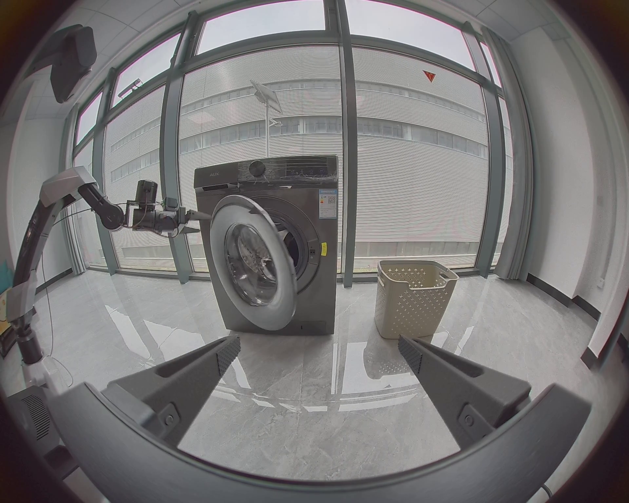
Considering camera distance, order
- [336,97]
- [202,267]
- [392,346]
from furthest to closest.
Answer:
[202,267] > [336,97] > [392,346]

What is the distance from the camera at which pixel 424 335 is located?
0.746m

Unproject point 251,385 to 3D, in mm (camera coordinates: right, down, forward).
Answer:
(-257, 535, 549)

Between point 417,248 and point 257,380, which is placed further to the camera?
point 417,248

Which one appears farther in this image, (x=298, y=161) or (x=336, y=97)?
(x=336, y=97)

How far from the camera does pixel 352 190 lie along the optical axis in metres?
1.073

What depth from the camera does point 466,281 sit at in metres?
1.256

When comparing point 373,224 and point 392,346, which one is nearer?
point 392,346

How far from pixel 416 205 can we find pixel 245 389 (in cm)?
155.8

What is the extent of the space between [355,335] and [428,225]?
1.075m

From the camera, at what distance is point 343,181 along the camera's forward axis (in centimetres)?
111.3

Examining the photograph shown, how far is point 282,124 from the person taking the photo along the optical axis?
3.459ft

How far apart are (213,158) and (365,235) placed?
1345mm

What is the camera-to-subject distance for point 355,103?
0.878 metres

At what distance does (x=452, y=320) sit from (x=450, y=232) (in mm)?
831

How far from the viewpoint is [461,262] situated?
4.509 ft

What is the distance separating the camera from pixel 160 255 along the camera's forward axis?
140.0 centimetres

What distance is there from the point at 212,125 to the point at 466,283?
8.358 ft

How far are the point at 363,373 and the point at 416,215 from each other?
1.178 meters

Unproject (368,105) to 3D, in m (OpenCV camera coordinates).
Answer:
(0.374, -1.040, 0.950)

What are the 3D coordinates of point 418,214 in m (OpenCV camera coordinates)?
(0.828, -0.303, 1.222)

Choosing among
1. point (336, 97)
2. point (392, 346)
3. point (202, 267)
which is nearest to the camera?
point (392, 346)

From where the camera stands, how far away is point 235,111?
3.299ft
